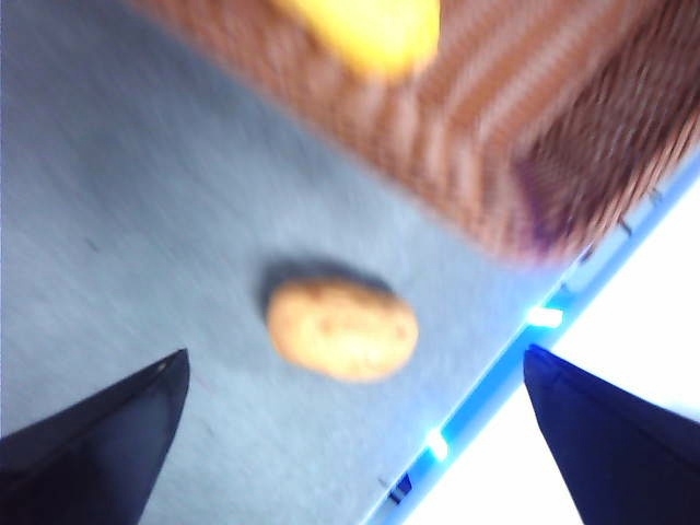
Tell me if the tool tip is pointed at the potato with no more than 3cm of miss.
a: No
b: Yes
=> a
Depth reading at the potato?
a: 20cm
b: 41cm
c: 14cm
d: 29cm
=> d
